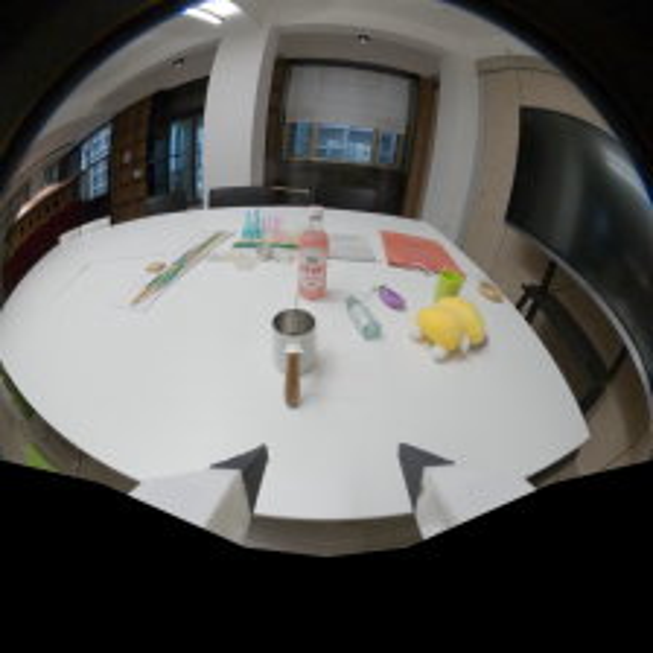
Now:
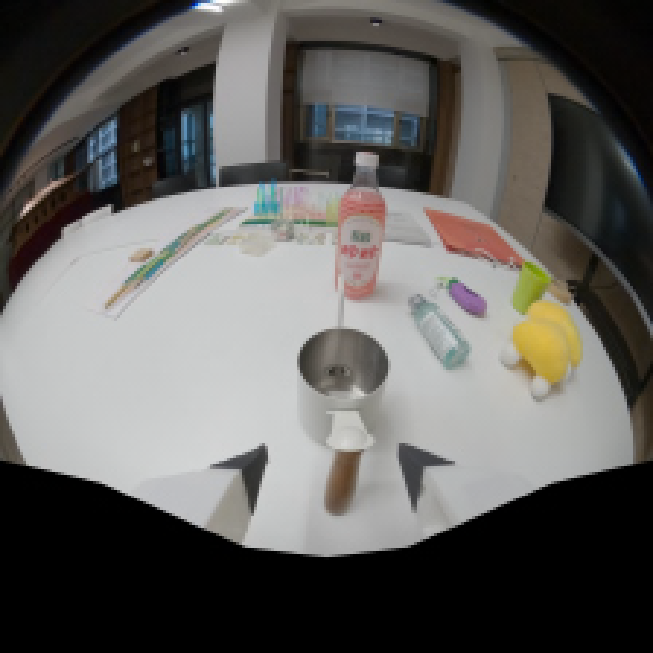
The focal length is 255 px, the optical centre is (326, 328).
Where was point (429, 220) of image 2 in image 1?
[382, 240]
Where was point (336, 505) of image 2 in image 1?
[289, 396]
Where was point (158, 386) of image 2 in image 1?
[186, 349]
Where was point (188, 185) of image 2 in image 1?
[180, 204]
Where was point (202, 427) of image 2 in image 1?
[216, 368]
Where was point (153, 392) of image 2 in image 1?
[182, 353]
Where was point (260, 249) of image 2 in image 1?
[248, 266]
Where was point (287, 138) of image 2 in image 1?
[270, 156]
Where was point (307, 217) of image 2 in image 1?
[282, 241]
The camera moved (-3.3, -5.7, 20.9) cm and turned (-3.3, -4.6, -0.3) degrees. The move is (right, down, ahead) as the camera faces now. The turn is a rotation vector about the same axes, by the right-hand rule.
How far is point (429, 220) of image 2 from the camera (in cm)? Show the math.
Same point in image 1: (382, 240)
Lens distortion: too large to triangulate
Depth by eye ≈ 74.5 cm
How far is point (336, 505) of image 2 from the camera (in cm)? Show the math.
Same point in image 1: (289, 396)
Lens distortion: too large to triangulate
Depth by eye ≈ 15.9 cm
